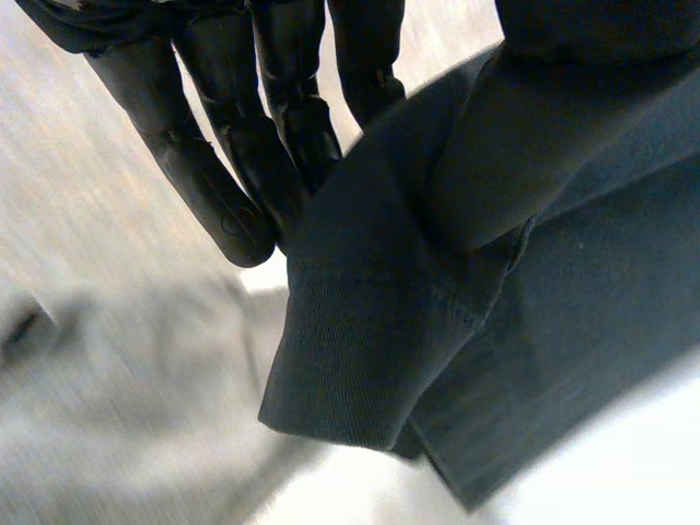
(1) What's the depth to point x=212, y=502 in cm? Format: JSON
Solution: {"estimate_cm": 27.4}
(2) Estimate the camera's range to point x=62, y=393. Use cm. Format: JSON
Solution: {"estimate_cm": 28.8}
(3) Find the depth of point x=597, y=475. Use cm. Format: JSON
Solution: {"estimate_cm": 21.5}
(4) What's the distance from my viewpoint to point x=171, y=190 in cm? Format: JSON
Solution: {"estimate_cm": 62.4}
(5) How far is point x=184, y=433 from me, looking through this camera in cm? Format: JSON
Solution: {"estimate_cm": 30.8}
